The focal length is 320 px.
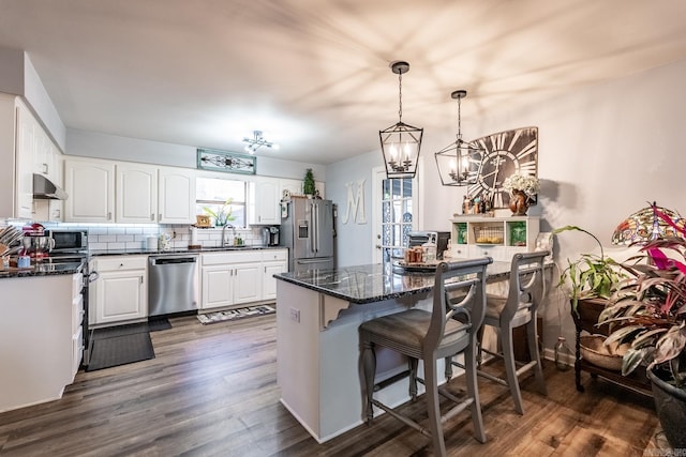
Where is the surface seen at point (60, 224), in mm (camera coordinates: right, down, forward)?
(-3498, -53, 4004)

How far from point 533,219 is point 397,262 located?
4.57 feet

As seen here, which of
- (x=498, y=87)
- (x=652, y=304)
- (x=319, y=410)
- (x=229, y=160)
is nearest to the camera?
(x=652, y=304)

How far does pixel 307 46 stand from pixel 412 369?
2296 mm

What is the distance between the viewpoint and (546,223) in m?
3.04

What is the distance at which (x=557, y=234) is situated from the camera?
2.96 metres

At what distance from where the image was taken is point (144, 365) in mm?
2875

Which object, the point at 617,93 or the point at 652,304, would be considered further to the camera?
the point at 617,93

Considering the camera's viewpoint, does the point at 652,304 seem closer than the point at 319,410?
Yes

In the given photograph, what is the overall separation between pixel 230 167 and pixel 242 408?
12.5 feet

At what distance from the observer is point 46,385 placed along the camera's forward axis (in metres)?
2.29

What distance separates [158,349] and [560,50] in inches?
168

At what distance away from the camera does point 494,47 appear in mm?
2156

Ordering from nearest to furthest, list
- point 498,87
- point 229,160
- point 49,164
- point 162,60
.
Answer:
point 162,60
point 498,87
point 49,164
point 229,160

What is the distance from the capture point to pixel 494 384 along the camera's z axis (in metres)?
2.50

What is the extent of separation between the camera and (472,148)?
105 inches

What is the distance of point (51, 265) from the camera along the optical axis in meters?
2.57

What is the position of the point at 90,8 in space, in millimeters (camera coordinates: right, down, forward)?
(-1398, -1223, 1790)

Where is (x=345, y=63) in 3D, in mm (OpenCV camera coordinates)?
(20, -1211, 2371)

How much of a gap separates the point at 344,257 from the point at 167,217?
110 inches

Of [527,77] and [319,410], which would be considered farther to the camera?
[527,77]

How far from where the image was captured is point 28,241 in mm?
2832

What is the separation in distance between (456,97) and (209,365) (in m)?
3.27
